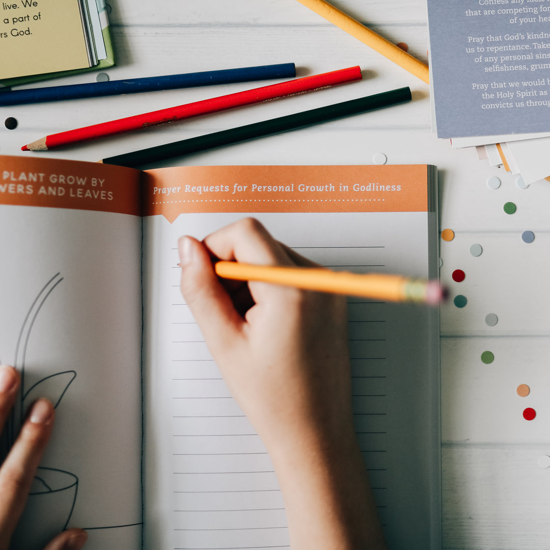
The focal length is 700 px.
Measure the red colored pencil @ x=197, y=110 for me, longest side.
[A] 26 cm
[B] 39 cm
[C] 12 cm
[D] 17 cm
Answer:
[D] 17 cm
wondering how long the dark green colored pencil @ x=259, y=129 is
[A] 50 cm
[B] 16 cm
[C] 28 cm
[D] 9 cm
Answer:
[B] 16 cm
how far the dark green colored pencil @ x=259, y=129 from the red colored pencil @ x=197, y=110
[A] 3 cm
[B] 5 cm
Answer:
[A] 3 cm
